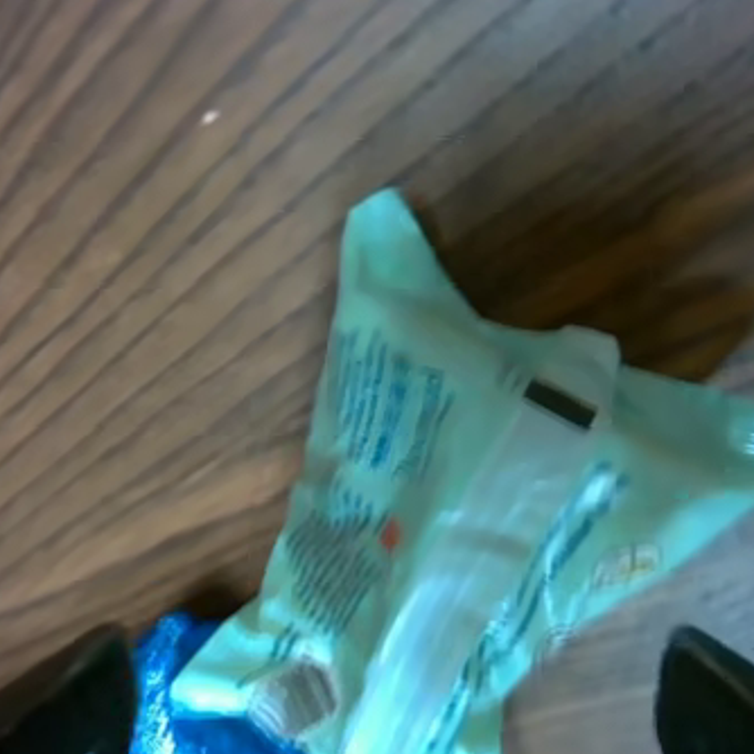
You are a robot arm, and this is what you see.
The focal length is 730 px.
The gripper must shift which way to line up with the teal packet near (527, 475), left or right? right
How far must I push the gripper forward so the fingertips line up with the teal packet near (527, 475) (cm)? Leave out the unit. 2.0
